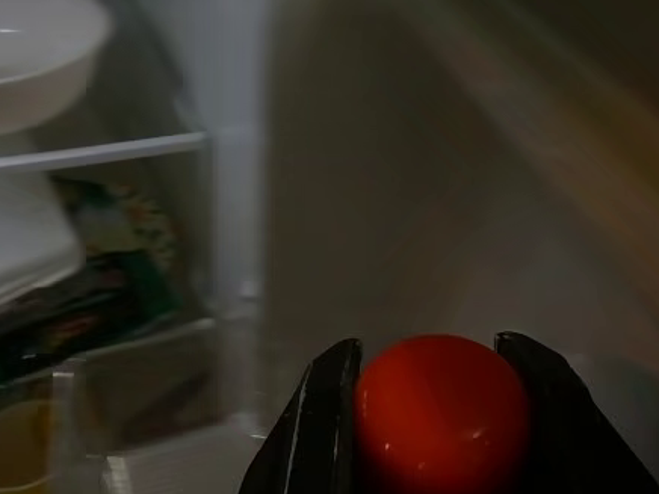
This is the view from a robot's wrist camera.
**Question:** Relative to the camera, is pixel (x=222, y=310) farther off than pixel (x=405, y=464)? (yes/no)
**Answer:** Yes

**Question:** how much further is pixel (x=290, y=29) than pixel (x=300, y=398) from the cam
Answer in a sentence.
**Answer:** Depth difference is 7.9 centimeters.

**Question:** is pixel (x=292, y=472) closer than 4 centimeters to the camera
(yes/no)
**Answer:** No

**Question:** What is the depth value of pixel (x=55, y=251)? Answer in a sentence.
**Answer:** Its depth is about 41.2 centimeters.

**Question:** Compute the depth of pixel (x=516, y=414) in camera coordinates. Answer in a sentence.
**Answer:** The depth is 7.7 centimeters.

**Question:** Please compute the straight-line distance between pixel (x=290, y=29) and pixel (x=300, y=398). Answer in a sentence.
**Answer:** It comes to 11.0 centimeters.

